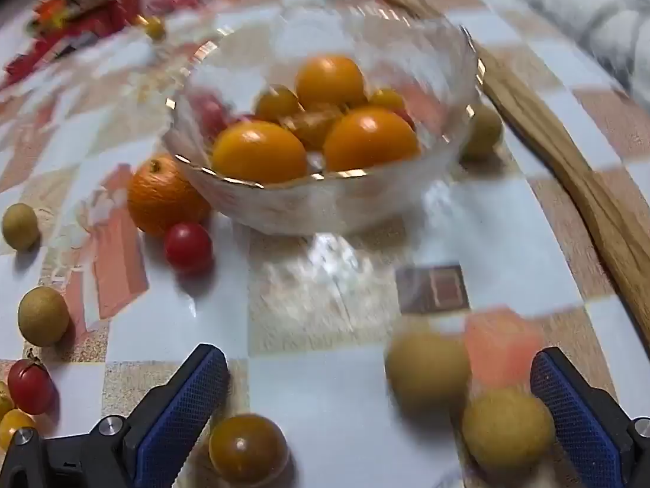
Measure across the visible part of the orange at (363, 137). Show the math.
Real size ≈ 3.3 cm
Edge pixels: (324, 146), (411, 128)
Size in the image = √((411 - 324)² + (146 - 128)²) = 89 px
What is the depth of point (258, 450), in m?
0.080
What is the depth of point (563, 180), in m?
0.154
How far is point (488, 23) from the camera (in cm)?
24.9
